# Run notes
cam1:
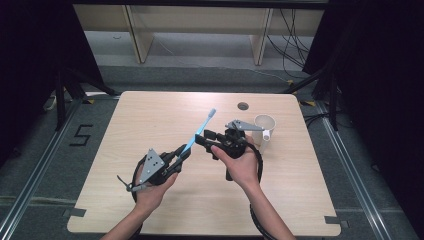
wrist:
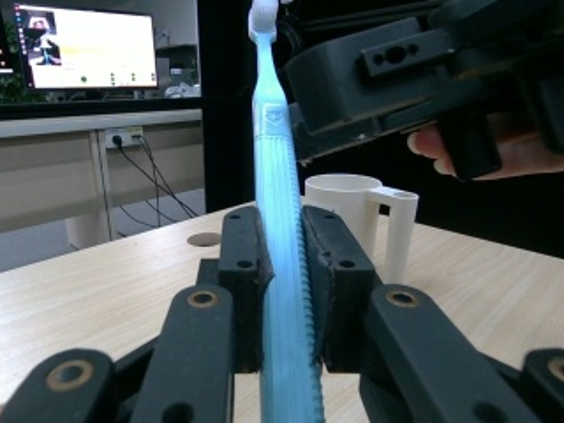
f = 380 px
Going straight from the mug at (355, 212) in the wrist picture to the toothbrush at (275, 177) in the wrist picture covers 26.6 cm.
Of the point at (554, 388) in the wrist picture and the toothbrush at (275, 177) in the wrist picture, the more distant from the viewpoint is the toothbrush at (275, 177) in the wrist picture.
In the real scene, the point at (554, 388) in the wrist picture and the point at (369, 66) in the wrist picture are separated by 8.4 cm, point to point.
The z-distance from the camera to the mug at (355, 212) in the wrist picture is 36.1 cm.
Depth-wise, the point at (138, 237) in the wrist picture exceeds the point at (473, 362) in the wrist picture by 44.8 cm.
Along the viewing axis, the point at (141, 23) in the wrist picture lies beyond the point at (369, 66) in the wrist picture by 166.0 cm.
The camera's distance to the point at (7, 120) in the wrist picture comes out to 91.1 cm.
